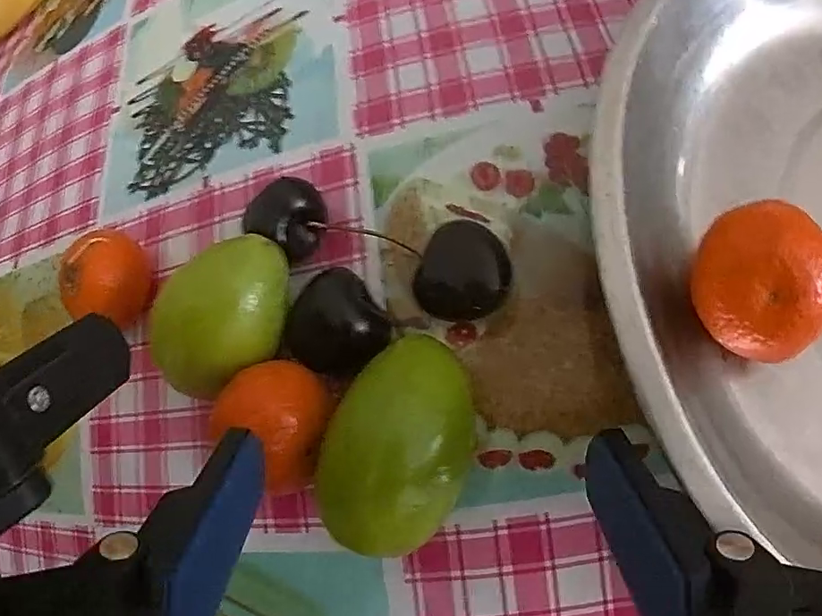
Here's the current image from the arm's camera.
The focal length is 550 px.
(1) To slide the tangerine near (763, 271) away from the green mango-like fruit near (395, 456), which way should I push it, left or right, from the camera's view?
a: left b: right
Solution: b
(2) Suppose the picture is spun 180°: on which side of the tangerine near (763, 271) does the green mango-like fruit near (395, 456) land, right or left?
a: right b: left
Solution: a
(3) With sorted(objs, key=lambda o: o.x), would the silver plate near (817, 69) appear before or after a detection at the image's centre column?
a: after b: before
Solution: a
